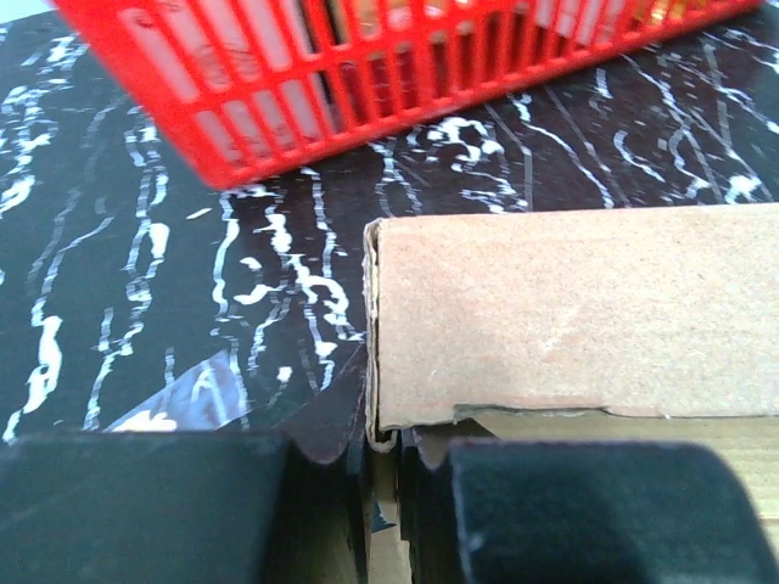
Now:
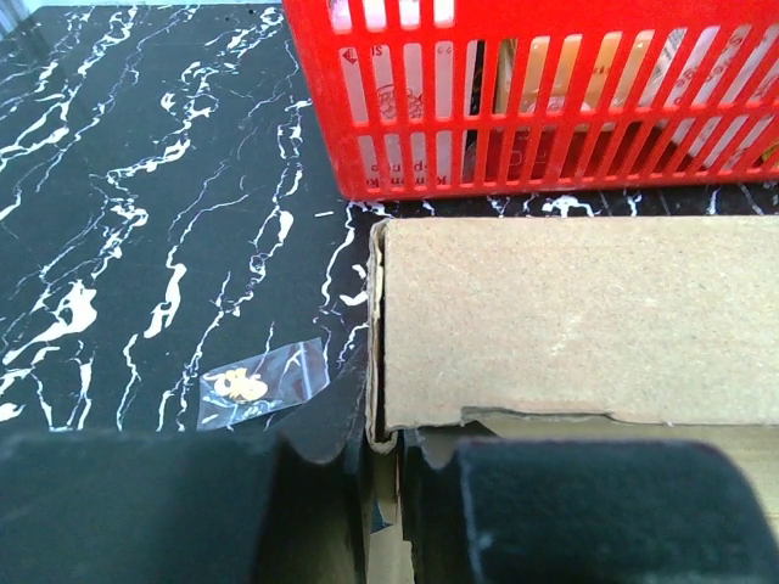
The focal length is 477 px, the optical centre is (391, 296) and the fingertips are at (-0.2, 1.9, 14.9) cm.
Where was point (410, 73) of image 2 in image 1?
[225, 24]
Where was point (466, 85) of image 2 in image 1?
[294, 21]
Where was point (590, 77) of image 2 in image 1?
out of view
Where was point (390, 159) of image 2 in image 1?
[244, 131]
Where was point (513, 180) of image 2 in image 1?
[387, 117]
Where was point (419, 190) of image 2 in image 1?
[291, 156]
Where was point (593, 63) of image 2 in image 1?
out of view
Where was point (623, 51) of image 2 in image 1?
out of view
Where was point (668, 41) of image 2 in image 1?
out of view
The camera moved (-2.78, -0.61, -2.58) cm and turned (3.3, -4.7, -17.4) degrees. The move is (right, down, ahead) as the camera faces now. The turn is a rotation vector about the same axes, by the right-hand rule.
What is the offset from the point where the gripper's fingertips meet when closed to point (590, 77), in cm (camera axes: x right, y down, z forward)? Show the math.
In image 1: out of view, so can't triangulate
Depth ≈ 23.0 cm
Right of the camera ≈ 9.8 cm
Down from the camera ≈ -10.7 cm
Offset = (right, down, depth) − fingertips = (9.8, -10.7, 23.0) − (-0.2, 1.9, 14.9) = (10.0, -12.6, 8.1) cm
Between the fingers? no
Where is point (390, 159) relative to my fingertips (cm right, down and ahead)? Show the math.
In image 1: (244, 131)
Lens distortion: small
With the camera's turn undone = (244, 131) rotated by (-3.3, 4.7, 17.4) degrees = (337, 134)
Parallax in x = 337 − 390 = -53 px
Pixels from centre = 337 − 391 = -54 px
Depth = (focal length × move right − pixels from centre × move ahead) / parallax = (477 × (-2.78) − (-54) × (-2.58)) / (-53) = (-1326.06 − 139.32) / (-53) = -1465.38 / (-53) = 27.6 cm
Right of the camera = (x − centre x) × depth / focal length = (390 − 391) × 27.6 / 477 = -0.1 cm
Down from the camera = (y − centre y) × depth / focal length = (159 − 296) × 27.6 / 477 = -7.9 cm
Offset = (right, down, depth) − fingertips = (-0.1, -7.9, 27.6) − (-0.2, 1.9, 14.9) = (0.1, -9.8, 12.7) cm
Between the fingers? no
